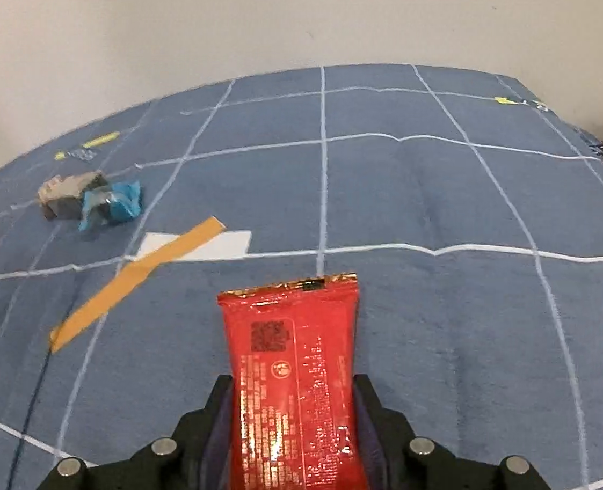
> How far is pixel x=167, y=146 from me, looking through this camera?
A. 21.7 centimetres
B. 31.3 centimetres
B.
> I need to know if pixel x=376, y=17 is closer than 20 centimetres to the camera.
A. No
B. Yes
A.
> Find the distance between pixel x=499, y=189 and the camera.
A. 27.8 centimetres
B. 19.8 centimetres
B.
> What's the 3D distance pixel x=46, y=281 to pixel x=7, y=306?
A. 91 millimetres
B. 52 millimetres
B.
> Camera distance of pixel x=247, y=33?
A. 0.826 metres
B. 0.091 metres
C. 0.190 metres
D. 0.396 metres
D.
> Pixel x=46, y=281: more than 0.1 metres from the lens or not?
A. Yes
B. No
A.
